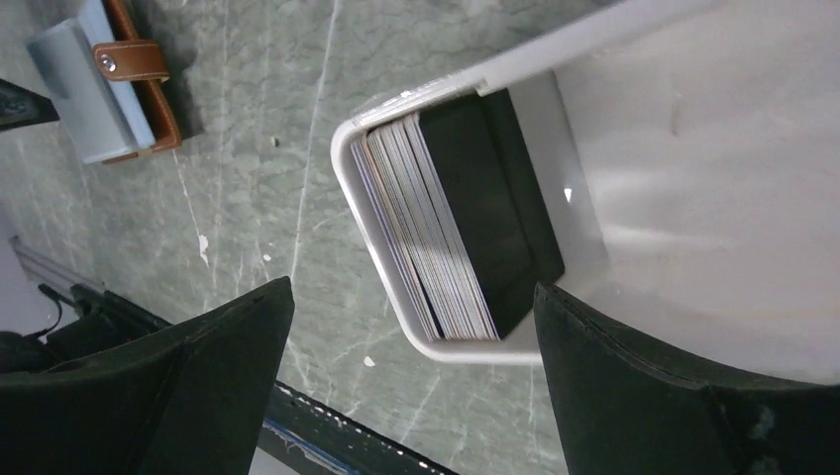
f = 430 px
camera frame (x right, y down, z forward): where is the grey credit card relative to the fingertip point, in inches? -10.3, -6.0, 6.3
